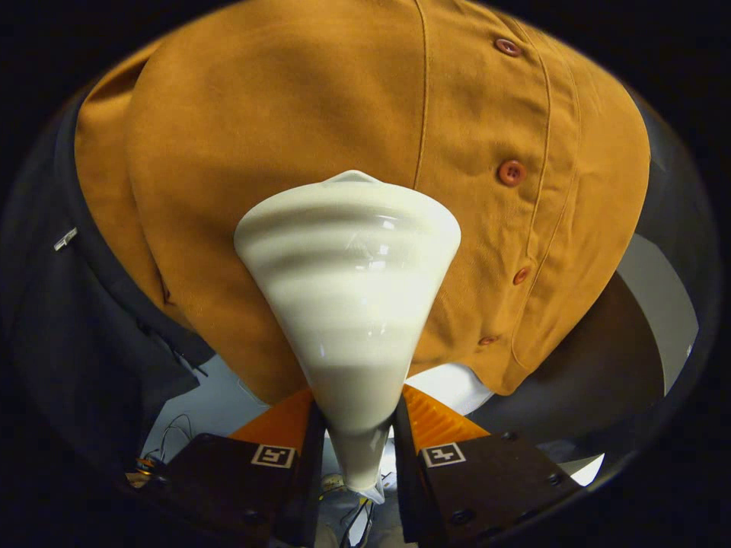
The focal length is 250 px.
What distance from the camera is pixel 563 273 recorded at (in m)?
0.150

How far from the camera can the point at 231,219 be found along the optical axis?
0.099 m

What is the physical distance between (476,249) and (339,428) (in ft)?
0.414

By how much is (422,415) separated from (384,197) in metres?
0.109

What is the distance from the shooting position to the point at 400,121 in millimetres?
81

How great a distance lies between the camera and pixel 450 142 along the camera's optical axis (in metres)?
0.088

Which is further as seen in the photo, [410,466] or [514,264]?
[514,264]

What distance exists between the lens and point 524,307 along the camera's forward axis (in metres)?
0.176

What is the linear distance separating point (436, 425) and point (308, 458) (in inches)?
2.18

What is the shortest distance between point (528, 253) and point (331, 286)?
0.127m

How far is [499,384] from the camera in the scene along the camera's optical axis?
0.233 m

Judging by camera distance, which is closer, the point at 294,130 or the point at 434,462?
the point at 434,462

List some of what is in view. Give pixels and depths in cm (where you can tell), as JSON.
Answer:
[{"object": "mustard-orange button-up shirt", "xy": [294, 129], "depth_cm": 8.1}, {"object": "dark garment", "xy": [88, 335]}, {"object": "cream-white garment steamer", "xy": [349, 304]}]

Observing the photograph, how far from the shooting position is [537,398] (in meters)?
0.215

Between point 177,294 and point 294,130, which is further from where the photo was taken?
point 177,294

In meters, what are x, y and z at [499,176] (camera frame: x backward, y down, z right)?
(-0.100, -0.055, 0.065)

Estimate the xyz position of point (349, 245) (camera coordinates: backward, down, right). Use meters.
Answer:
(-0.090, -0.012, -0.006)

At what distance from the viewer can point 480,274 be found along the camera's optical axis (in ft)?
0.447
